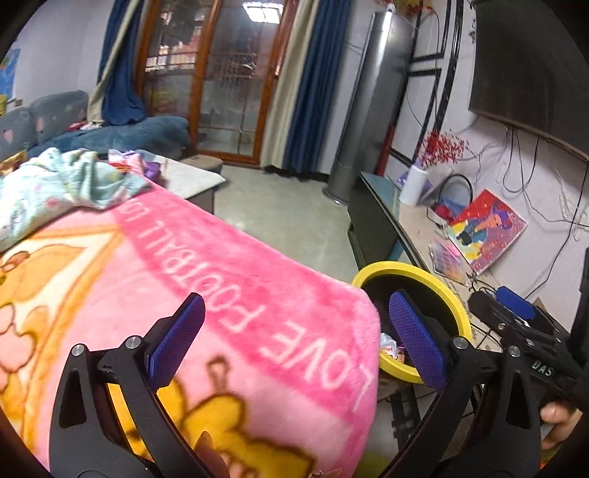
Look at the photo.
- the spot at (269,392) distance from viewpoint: 0.17 m
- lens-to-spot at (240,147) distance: 2.32 m
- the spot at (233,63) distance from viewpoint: 1.81 m
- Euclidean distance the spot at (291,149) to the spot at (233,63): 1.18 m
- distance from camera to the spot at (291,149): 1.98 m
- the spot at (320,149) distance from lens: 2.04 m
